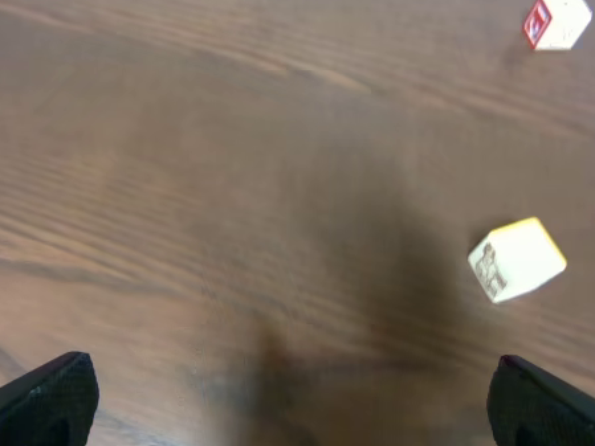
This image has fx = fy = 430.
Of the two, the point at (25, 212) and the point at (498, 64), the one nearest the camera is the point at (25, 212).
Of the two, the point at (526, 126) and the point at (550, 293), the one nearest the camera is the point at (550, 293).
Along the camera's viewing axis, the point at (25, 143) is 28 cm out.
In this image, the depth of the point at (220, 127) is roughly 29 cm.
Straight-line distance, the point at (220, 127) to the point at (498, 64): 22 cm.
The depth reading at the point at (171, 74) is 31 cm.
